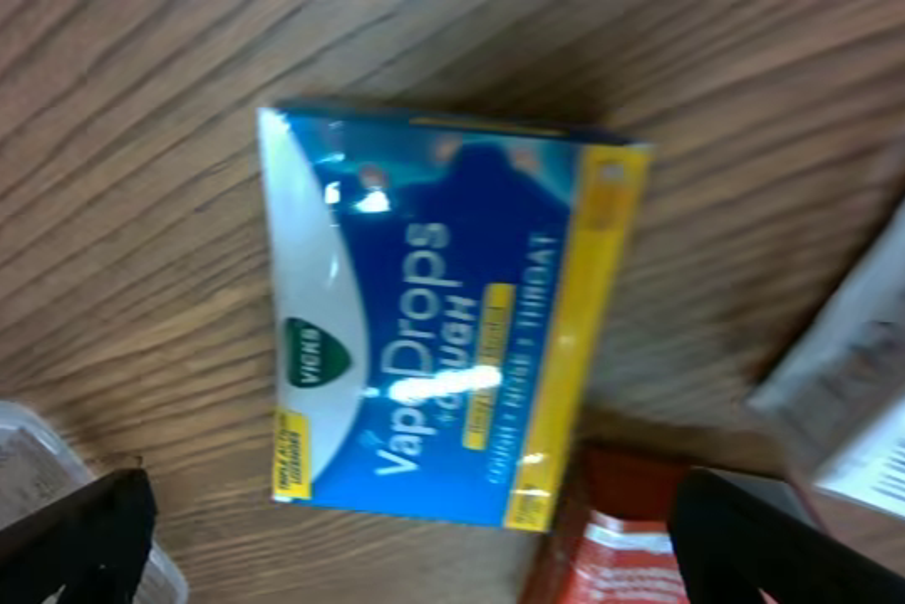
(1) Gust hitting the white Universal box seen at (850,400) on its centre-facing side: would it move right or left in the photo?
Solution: Right
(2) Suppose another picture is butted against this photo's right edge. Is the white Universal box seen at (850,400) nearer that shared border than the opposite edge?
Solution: Yes
